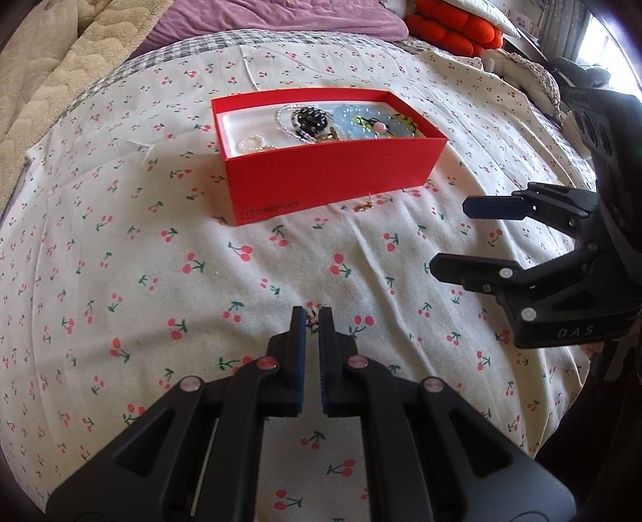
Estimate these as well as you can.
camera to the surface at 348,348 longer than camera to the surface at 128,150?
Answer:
no
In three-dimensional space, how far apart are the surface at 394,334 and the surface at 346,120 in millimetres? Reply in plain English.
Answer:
Straight-line distance, the surface at 394,334 to the surface at 346,120: 166 mm.
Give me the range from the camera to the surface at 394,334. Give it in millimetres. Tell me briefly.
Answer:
The scene depth at the surface at 394,334 is 141 mm.
